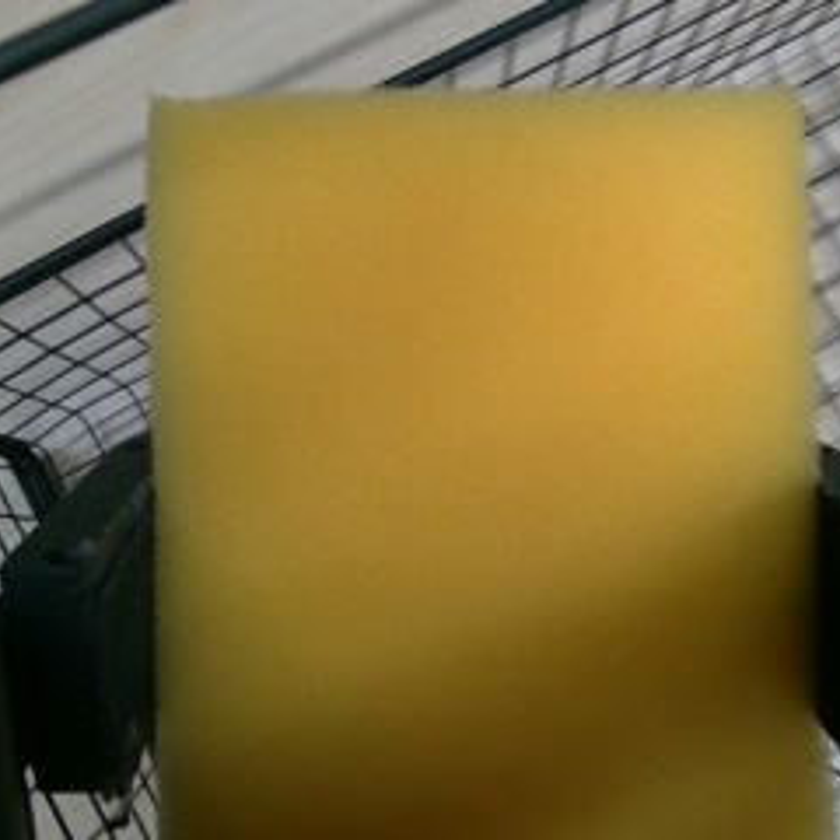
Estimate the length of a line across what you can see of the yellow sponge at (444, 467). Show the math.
Actual span ≈ 6.6 cm
Opposite edges: (157, 474), (815, 460)
Apparent span = √((815 − 157)² + (474 − 460)²) = 658 px
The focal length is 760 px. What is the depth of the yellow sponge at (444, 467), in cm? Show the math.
Depth = focal length × actual span ÷ apparent span = 760 × 6.6 ÷ 658 = 7.6 cm
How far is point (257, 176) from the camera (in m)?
0.073
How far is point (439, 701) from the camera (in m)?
0.074
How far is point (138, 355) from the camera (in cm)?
19.3
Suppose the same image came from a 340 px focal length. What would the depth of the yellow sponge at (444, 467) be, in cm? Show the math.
Depth = focal length × actual span ÷ apparent span = 340 × 6.6 ÷ 658 = 3.4 cm
